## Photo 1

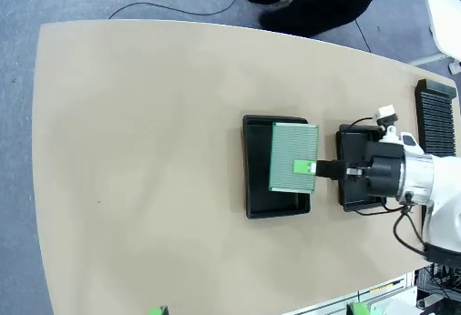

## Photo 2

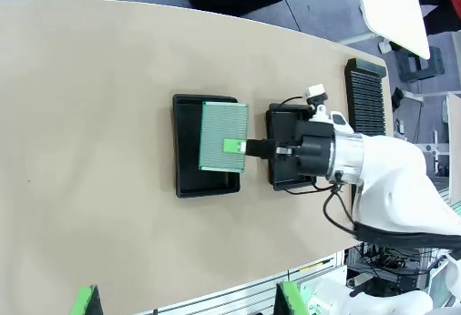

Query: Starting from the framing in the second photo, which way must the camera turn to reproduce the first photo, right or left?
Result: left
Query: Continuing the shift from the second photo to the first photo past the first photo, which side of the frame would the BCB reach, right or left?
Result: right
